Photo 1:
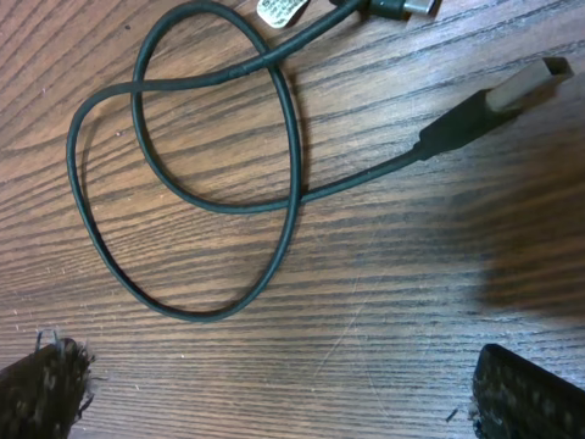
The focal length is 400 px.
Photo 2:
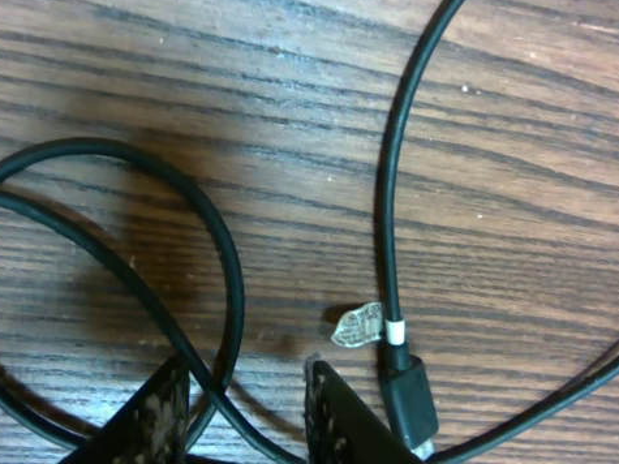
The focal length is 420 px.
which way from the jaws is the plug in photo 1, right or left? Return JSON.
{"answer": "right"}
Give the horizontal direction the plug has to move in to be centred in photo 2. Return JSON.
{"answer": "left"}
